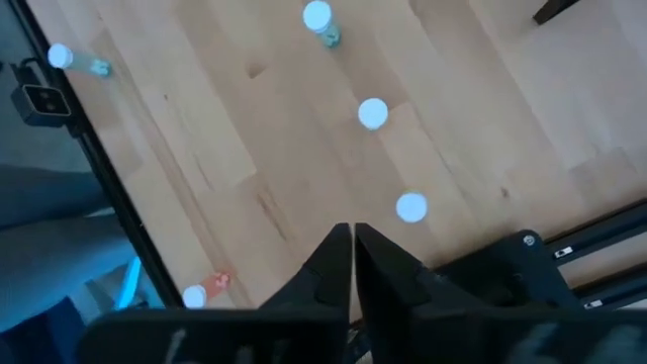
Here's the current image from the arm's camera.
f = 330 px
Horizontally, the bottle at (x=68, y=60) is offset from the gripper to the left.
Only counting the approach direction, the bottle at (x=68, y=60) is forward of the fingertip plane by 11.9 inches.
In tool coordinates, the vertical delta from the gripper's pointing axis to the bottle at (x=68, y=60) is 2.2 inches up.
